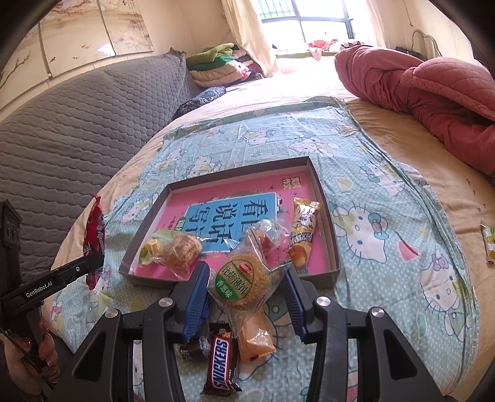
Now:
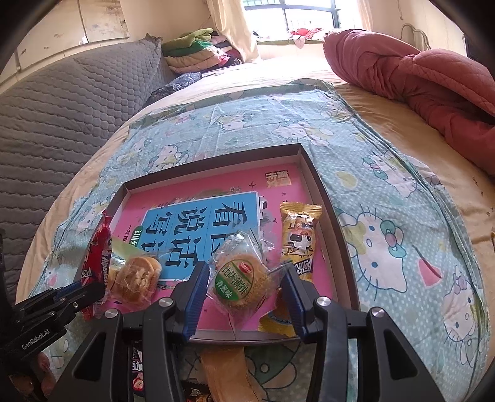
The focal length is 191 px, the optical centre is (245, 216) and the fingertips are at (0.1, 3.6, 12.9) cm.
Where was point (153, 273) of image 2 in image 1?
[196, 249]
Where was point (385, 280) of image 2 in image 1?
[368, 253]
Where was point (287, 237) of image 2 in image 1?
[296, 218]
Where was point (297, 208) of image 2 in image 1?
[305, 203]
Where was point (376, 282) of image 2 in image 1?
[359, 254]
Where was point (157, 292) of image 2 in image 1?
[198, 261]
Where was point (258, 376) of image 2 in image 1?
[270, 315]
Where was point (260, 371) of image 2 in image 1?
[272, 311]
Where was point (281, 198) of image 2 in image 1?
[293, 197]
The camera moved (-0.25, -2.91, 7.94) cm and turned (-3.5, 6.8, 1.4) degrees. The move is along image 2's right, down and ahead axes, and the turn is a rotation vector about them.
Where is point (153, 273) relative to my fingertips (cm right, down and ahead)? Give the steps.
Same point in image 1: (196, 249)
Lens distortion: too large to triangulate
Depth: about 16.1 cm
Right of the camera: about -8.8 cm
Down from the camera: about 5.5 cm
Offset = (right, down, depth) - fingertips = (-8.8, 5.5, 16.1) - (0.1, 3.6, 12.9) = (-8.9, 1.9, 3.2) cm
Between the fingers? no
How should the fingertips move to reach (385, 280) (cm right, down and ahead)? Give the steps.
Same point in image 1: (368, 253)
Lens distortion: too large to triangulate
Depth: about 13.2 cm
Right of the camera: about 12.9 cm
Down from the camera: about 5.8 cm
Offset = (right, down, depth) - fingertips = (12.9, 5.8, 13.2) - (0.1, 3.6, 12.9) = (12.8, 2.2, 0.3) cm
Between the fingers? no
